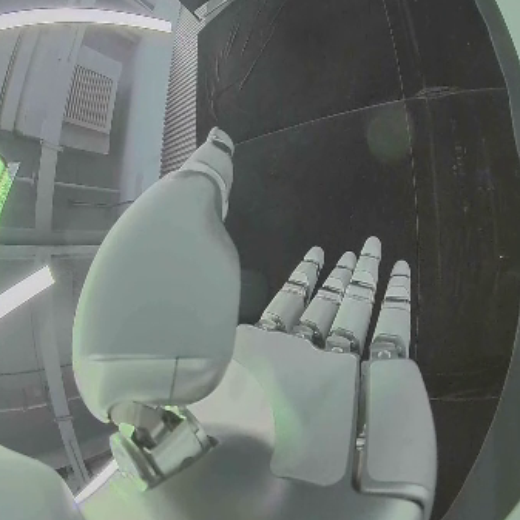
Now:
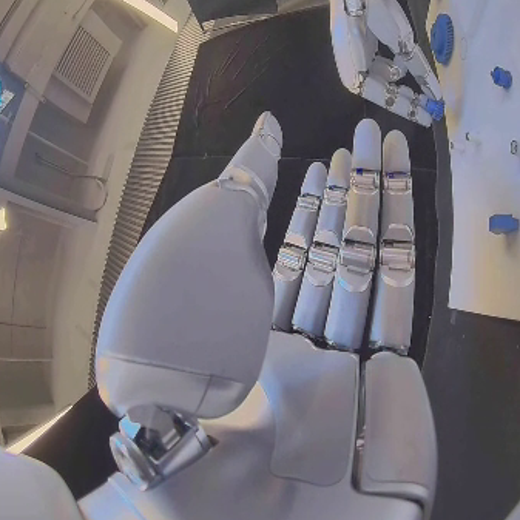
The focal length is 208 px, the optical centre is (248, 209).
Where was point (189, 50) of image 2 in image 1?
[188, 44]
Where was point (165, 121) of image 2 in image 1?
[183, 123]
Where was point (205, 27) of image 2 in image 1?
[199, 14]
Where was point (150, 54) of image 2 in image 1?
[152, 63]
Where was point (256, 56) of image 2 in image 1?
[260, 22]
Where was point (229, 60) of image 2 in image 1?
[232, 38]
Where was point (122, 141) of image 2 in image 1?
[146, 157]
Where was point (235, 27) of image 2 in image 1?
[230, 1]
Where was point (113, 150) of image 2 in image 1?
[140, 169]
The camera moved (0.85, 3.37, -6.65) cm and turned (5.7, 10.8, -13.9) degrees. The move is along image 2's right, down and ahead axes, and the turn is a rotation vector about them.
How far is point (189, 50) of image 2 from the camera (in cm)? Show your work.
In image 1: (188, 44)
Lens distortion: too large to triangulate
Estimated depth ≈ 138.7 cm
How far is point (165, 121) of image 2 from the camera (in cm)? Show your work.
In image 1: (183, 123)
Lens distortion: too large to triangulate
Estimated depth ≈ 129.9 cm
